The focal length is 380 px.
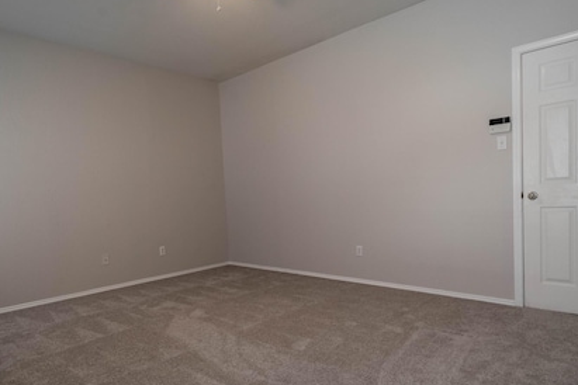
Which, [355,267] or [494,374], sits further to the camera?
[355,267]

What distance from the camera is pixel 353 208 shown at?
444cm

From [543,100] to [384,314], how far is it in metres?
2.13

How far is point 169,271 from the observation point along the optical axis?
5115 millimetres

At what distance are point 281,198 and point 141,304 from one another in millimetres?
2266

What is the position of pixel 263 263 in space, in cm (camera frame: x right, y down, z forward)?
(-38, 104, 546)

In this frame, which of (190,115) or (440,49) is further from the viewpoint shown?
(190,115)

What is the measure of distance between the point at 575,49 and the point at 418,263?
7.04 ft

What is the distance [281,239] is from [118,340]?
2743 millimetres

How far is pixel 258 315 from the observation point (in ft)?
10.9

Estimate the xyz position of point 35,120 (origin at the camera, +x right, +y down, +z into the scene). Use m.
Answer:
(-2.72, -0.77, 4.04)

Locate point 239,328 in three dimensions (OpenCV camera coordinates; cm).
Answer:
(-40, 110, 301)

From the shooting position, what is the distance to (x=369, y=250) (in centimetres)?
430

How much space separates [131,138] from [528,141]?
4.24m

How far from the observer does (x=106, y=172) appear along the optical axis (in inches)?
179

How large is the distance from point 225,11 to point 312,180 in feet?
6.93

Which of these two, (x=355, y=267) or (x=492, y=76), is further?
(x=355, y=267)

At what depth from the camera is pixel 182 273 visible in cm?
523

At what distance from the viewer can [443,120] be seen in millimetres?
3727

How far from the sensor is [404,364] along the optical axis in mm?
2296

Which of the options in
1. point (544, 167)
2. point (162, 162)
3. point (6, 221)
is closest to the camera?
point (544, 167)

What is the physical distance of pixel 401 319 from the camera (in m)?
3.09

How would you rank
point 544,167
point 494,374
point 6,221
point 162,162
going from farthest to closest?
point 162,162, point 6,221, point 544,167, point 494,374
